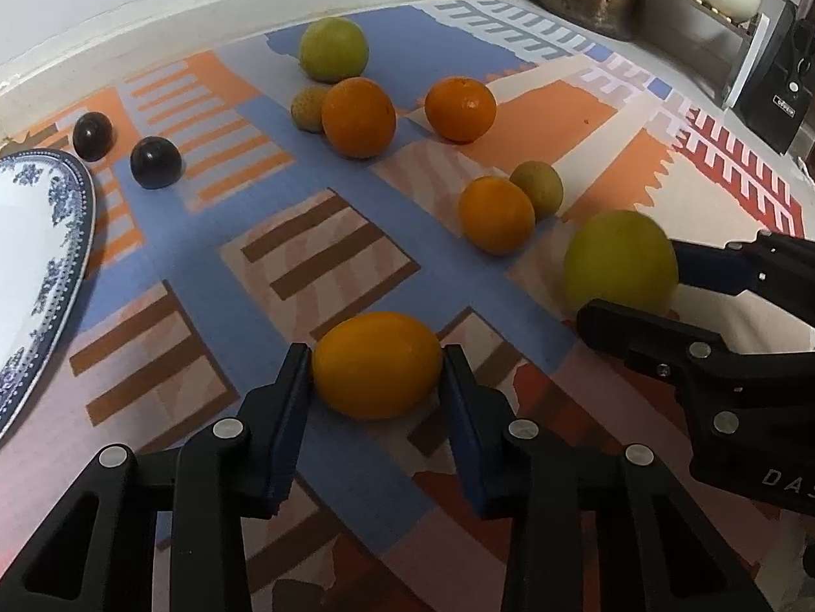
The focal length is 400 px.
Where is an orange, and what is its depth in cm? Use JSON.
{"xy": [496, 213], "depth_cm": 15.1}
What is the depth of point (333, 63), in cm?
23.9
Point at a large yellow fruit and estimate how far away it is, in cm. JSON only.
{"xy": [334, 46], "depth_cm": 23.2}
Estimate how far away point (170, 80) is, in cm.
25.3
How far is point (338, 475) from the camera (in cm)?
10.7
